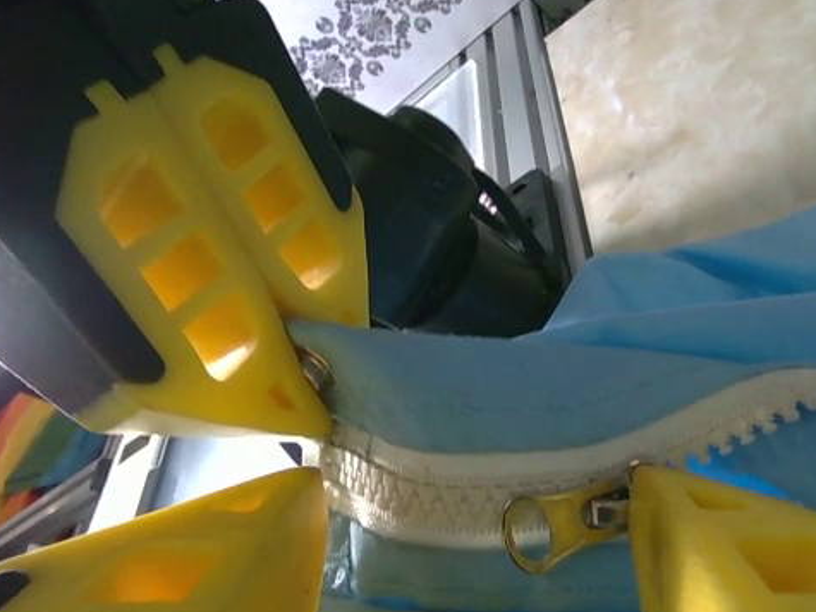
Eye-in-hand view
Aligning the claw with the slider @ (552,523) in the gripper frame takes 1.1cm to the right and 0.8cm down.
The depth of the slider @ (552,523) is 10.0cm.
